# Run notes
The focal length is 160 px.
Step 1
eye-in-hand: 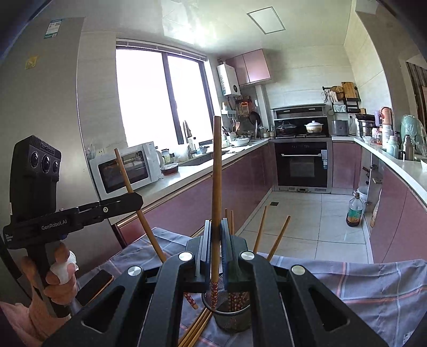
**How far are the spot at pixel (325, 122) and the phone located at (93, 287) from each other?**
9.4 ft

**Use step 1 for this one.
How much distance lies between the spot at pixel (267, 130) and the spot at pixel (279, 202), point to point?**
4.1 ft

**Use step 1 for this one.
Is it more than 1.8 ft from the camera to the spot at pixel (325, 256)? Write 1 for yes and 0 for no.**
1

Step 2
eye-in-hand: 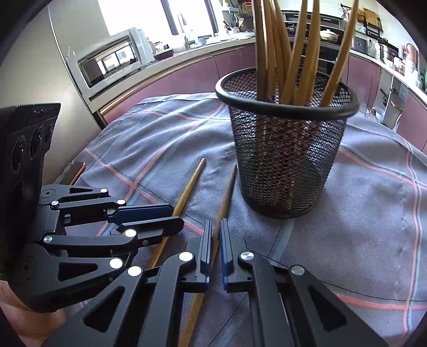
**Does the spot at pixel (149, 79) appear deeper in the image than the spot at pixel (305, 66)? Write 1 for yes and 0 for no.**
1

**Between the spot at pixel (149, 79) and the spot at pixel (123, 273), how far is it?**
2.4 ft

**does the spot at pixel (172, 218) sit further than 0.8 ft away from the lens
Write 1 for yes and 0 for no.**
0

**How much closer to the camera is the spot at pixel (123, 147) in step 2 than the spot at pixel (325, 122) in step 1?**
5.5 ft

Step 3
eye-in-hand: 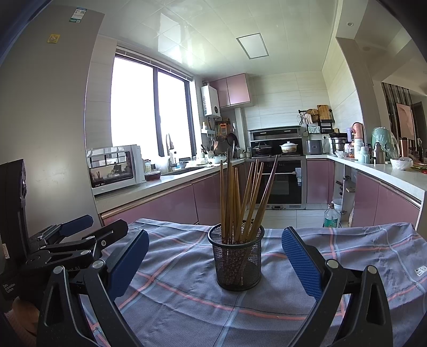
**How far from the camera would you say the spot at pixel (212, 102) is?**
8.3 ft

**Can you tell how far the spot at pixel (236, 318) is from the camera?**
0.6 ft

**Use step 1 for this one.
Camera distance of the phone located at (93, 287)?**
1.0 ft

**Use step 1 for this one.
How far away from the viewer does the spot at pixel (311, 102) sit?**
6.7 ft

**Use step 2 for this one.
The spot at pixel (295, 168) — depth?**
0.3 ft

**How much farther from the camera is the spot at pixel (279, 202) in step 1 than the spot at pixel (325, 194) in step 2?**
6.4 ft

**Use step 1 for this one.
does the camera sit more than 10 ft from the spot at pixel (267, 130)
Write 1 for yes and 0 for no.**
0

